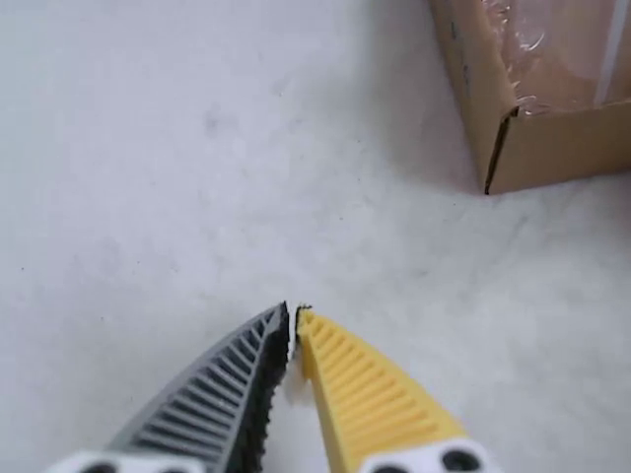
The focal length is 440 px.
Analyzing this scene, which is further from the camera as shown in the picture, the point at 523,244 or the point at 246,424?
the point at 523,244

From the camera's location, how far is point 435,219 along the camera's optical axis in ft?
0.568

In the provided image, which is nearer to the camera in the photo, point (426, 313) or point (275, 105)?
point (426, 313)

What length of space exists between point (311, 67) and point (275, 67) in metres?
0.019

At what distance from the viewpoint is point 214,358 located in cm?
10.8

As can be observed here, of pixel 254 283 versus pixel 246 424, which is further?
pixel 254 283

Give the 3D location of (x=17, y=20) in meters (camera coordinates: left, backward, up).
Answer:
(0.196, -0.289, 0.143)

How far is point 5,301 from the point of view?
20.5cm

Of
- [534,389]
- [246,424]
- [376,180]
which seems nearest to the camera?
[246,424]

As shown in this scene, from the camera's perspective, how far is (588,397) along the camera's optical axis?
14.0 centimetres

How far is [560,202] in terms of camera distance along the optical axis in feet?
0.543

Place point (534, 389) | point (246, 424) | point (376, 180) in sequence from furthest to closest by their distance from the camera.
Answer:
point (376, 180) → point (534, 389) → point (246, 424)

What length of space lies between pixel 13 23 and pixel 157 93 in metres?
0.143

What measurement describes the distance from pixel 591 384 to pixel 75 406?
188mm

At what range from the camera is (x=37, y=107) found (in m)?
0.250

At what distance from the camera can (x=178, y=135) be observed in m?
0.219

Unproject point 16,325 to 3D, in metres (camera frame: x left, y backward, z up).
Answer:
(0.134, -0.198, -0.039)

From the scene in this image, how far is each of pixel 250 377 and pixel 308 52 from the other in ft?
0.562

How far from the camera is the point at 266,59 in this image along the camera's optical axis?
0.737 ft

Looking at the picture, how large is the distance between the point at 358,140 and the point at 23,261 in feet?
0.547

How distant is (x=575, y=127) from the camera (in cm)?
13.8

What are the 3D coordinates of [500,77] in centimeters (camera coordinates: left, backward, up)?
(-5.4, -13.1, 4.7)

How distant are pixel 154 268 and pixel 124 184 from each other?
0.162 ft
